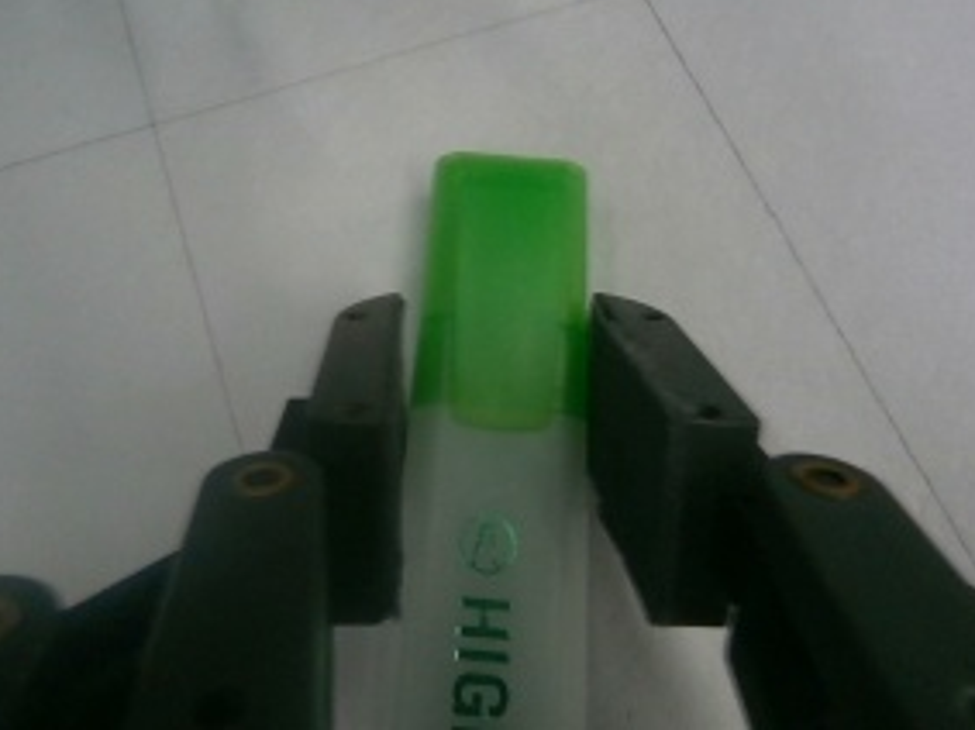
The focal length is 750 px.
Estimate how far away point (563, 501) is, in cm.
8.0
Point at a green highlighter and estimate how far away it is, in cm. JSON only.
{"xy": [494, 604], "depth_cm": 8.6}
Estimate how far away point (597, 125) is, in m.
0.130
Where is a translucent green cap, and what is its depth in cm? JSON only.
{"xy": [504, 321], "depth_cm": 8.7}
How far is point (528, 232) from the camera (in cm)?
9.2
